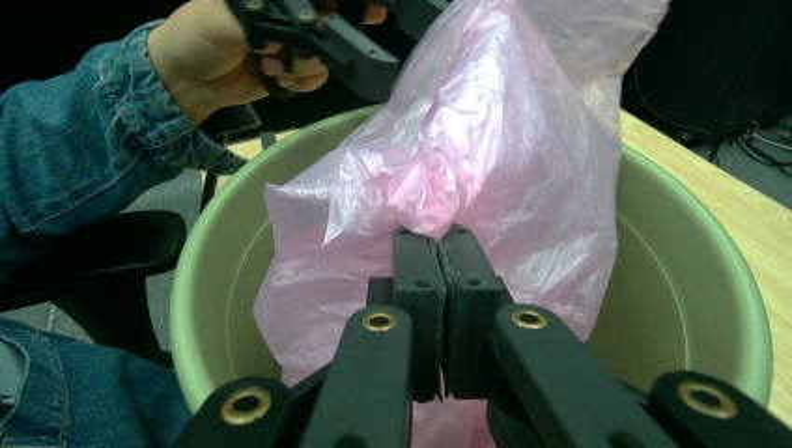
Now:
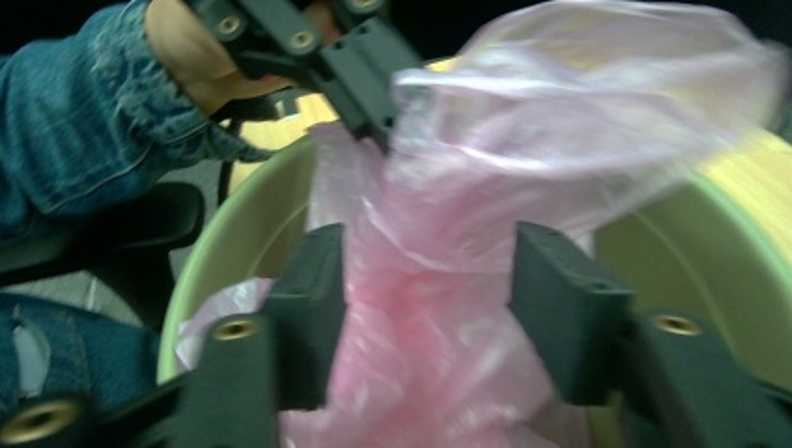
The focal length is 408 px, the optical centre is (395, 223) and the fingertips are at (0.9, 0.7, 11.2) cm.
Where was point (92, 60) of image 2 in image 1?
[95, 79]
